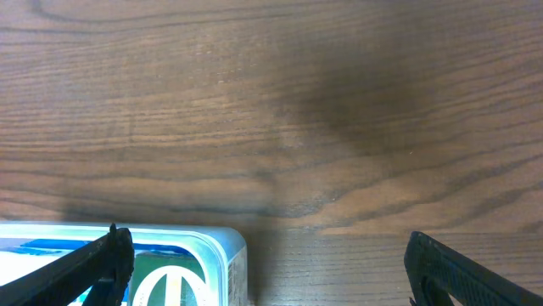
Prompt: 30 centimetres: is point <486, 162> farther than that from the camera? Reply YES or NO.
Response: NO.

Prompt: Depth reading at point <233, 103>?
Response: Roughly 24.7 centimetres.

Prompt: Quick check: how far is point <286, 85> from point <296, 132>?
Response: Roughly 4.3 centimetres.

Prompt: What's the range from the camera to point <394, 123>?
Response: Roughly 22.2 centimetres.

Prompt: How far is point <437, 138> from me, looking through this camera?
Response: Roughly 21.5 centimetres.

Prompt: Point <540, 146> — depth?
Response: Roughly 20.3 centimetres.

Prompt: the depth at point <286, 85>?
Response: Roughly 24.2 centimetres.

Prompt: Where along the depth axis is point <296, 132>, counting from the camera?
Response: Roughly 23.4 centimetres.

